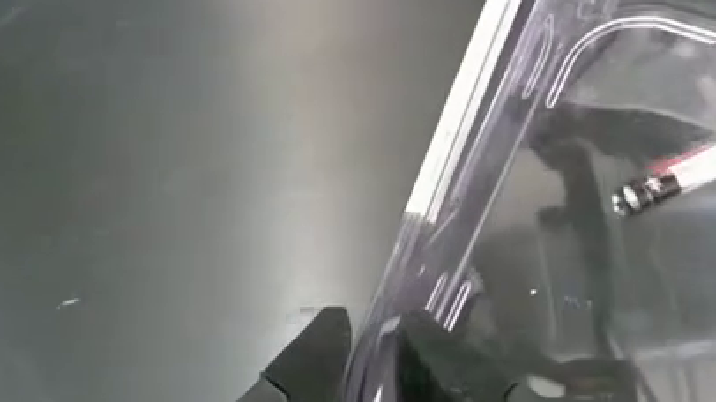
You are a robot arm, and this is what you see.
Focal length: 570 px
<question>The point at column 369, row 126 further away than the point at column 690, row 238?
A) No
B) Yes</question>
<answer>B</answer>
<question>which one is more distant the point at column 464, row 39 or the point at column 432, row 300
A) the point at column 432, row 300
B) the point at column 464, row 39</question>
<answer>B</answer>
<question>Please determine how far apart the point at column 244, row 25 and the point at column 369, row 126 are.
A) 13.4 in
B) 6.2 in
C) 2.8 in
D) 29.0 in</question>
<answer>C</answer>
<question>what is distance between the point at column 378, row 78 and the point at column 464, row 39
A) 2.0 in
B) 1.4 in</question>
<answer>B</answer>
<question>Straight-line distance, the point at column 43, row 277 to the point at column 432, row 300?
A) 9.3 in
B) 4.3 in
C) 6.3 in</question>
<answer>C</answer>
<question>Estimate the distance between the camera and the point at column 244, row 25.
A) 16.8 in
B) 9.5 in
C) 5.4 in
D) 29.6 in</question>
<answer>B</answer>
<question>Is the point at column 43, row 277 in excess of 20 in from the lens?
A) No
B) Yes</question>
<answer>A</answer>
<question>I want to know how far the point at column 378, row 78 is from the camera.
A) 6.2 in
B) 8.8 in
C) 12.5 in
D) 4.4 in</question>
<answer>B</answer>
